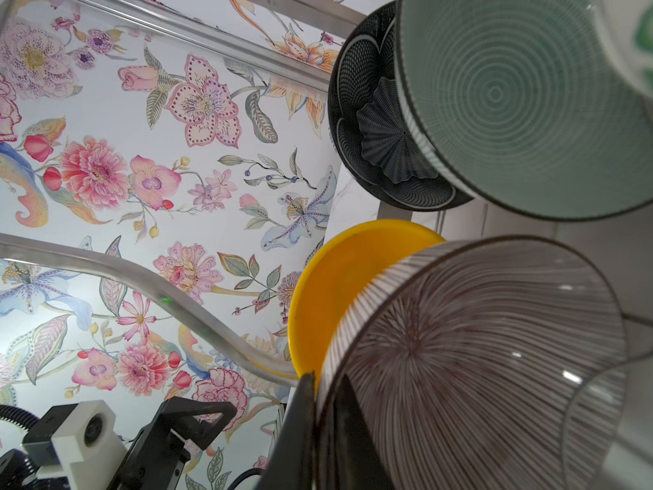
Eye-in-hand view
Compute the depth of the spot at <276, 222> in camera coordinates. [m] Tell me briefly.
About 0.641 meters.
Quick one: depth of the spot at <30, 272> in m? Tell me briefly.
0.534 meters.
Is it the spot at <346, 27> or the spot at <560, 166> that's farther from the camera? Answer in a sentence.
The spot at <346, 27> is further away.
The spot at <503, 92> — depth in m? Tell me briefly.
Around 0.121 meters.
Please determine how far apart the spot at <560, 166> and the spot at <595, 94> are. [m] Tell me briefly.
roughly 0.033 meters
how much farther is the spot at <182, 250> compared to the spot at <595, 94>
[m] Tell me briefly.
Roughly 0.495 meters.
